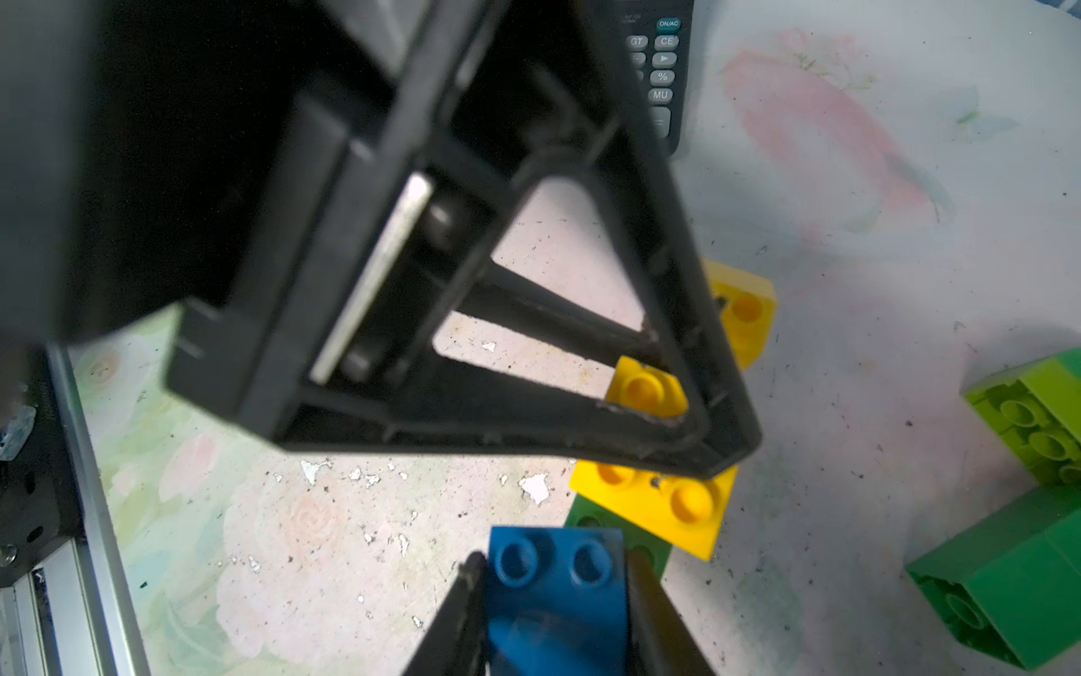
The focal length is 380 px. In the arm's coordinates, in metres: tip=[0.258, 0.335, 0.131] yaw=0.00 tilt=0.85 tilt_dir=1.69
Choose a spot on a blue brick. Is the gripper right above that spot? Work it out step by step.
Blue brick: pixel (555, 588)
Where the gripper would land: (548, 567)
Gap right in the image: about 0.004 m
Gap up in the image: about -0.002 m
Image right, in the arm's axes = (cos(yaw), sin(yaw)) = (cos(0.00), sin(0.00)) = (1.000, 0.000)
Image up, in the arm's axes = (-sin(yaw), cos(yaw)) = (0.000, 1.000)
Move = gap right * image right + gap up * image up = 0.004 * (1.000, 0.000) + (-0.002) * (0.000, 1.000) = (0.004, -0.002) m
New position = tip + move = (0.258, 0.335) + (0.004, -0.002) = (0.262, 0.333) m
Distance to move = sqrt(0.004^2 + (-0.002)^2) = 0.004 m
Lined up (within 0.02 m)? 0.004 < 0.02, so yes
